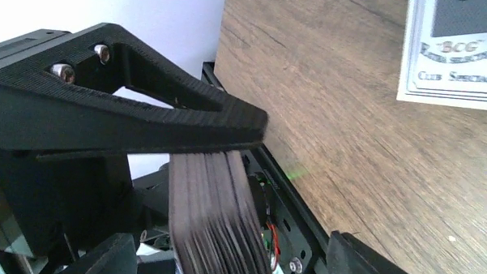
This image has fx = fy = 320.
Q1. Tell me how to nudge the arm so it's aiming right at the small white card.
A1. right: 10.9 cm, then up: 4.2 cm

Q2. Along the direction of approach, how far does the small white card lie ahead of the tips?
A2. 9.4 cm

